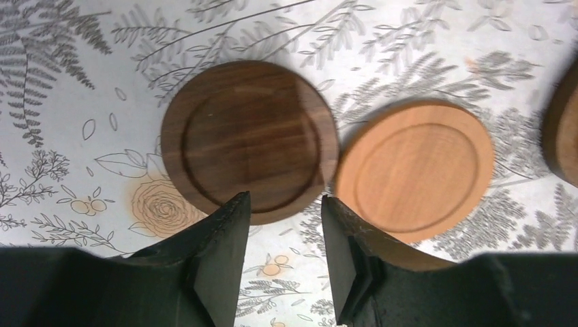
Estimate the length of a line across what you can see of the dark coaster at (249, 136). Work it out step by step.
Actual size ≈ 8.9 cm
Edge pixels: (164, 119), (337, 163)
Size in the image = √((337 − 164)² + (163 − 119)²) = 179 px
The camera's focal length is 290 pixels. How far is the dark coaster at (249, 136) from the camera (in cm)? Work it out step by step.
Depth = focal length × actual size ÷ size in the image = 290 × 8.9 ÷ 179 = 14.4 cm
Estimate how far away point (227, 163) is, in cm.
15.1
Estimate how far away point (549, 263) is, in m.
0.033
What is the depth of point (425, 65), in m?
0.140
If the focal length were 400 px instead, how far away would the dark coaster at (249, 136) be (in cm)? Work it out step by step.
Depth = focal length × actual size ÷ size in the image = 400 × 8.9 ÷ 179 = 19.9 cm
